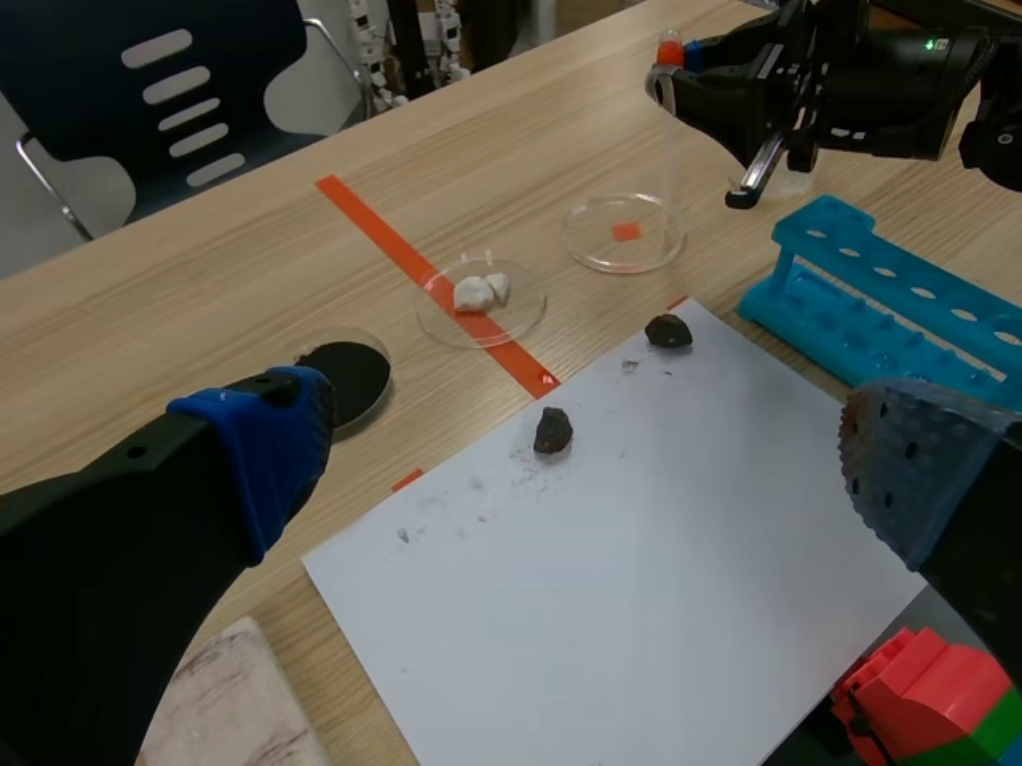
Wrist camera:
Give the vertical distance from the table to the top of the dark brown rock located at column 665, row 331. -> 17 mm
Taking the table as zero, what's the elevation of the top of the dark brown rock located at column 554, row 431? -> 16 mm
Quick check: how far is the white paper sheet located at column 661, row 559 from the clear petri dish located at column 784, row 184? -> 328 mm
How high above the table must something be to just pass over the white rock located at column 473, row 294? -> 16 mm
